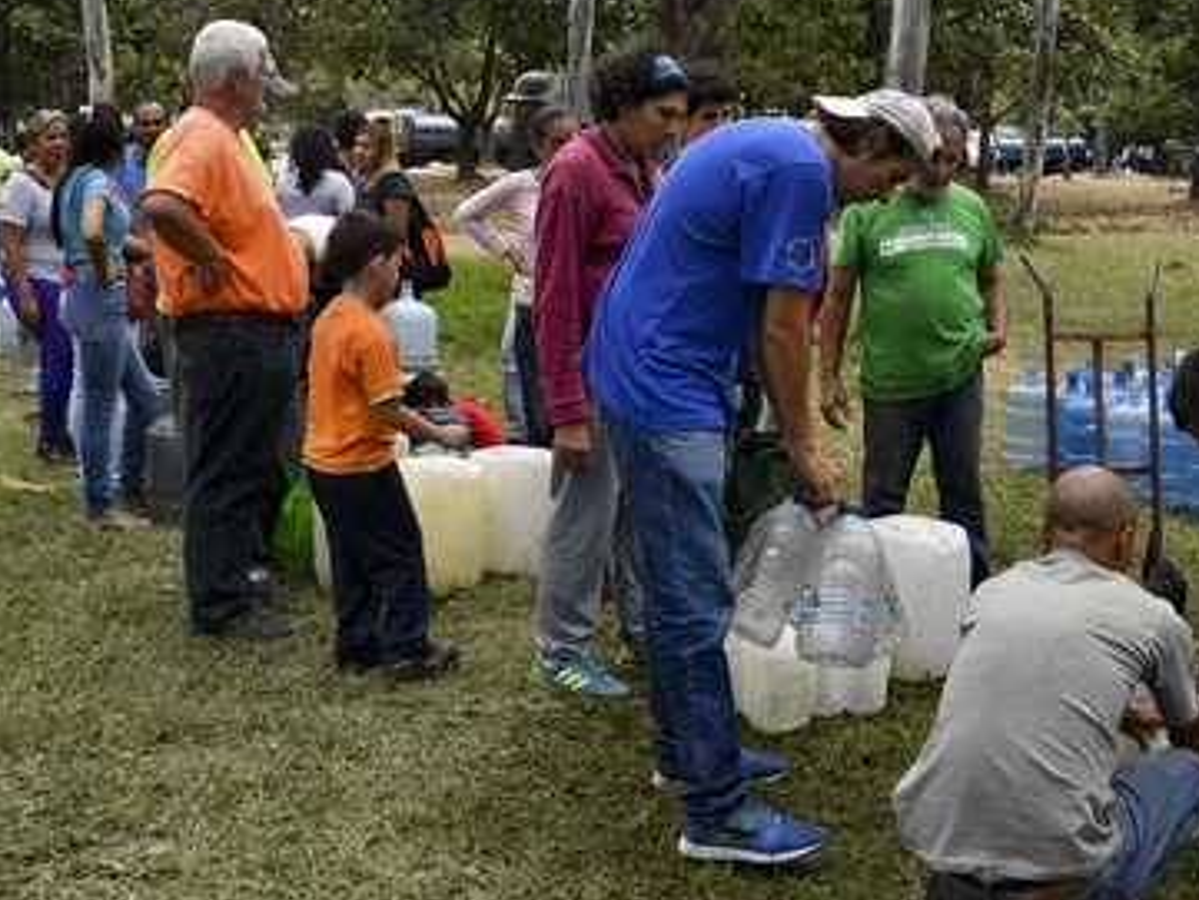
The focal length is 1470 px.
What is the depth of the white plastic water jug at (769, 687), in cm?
446.9
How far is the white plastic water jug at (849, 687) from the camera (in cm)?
459.8
